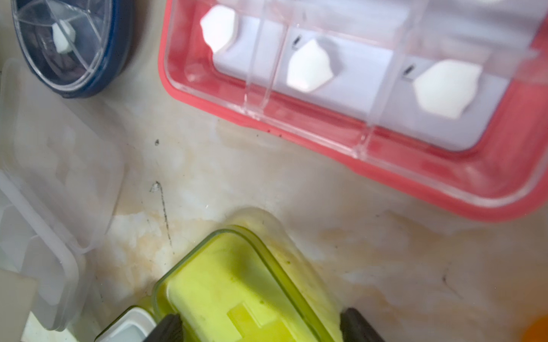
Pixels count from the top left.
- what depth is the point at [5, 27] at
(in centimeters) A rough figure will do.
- roughly 15 cm
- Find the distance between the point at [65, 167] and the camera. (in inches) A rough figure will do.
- roughly 6 in
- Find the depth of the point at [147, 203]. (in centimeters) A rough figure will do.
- roughly 13 cm
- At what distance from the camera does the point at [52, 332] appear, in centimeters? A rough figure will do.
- roughly 18 cm
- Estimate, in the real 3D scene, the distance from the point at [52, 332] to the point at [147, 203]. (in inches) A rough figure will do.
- roughly 6 in
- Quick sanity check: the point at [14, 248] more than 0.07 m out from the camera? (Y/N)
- Y
